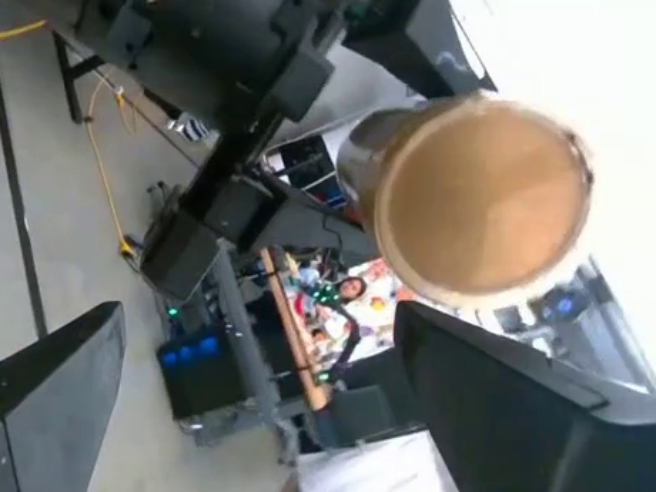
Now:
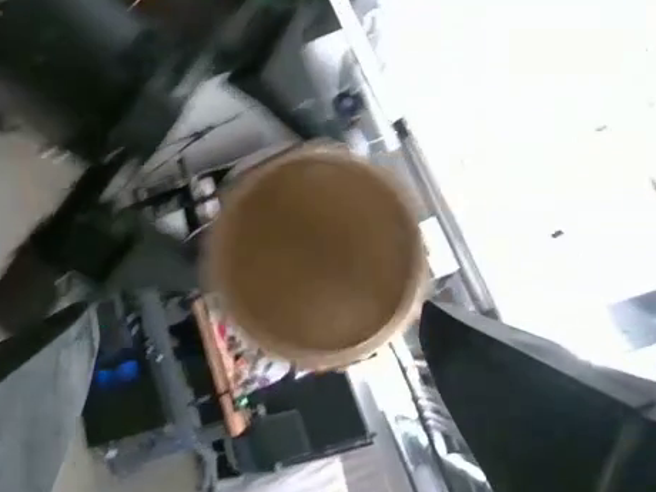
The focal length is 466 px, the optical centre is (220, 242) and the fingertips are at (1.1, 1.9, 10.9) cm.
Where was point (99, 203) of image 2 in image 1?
[247, 164]
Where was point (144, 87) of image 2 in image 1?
[297, 52]
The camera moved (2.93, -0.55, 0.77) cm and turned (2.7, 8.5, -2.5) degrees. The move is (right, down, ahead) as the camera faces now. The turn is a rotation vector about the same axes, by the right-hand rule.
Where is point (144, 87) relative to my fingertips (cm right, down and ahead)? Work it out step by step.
Match in image 1: (297, 52)
Lens distortion: small
Corrected for the turn = (297, 52) rotated by (-2.7, -8.5, 2.5) degrees = (234, 82)
Parallax in x = 234 − 144 = 90 px
Pixels from centre = 234 − 220 = 14 px
Depth = (focal length × move right − pixels from centre × move ahead) / parallax = (466 × 2.93 − 14 × 0.77) / 90 = (1365.38 − 10.78) / 90 = 1354.6 / 90 = 15.1 cm
Right of the camera = (x − centre x) × depth / focal length = (144 − 220) × 15.1 / 466 = -2.5 cm
Down from the camera = (y − centre y) × depth / focal length = (87 − 242) × 15.1 / 466 = -5.0 cm
From the fingertips = (right, down, depth) − fingertips = (-2.5, -5.0, 15.1) − (1.1, 1.9, 10.9) = (-3.6, -6.9, 4.2) cm
Is that point where the fingertips would close? no
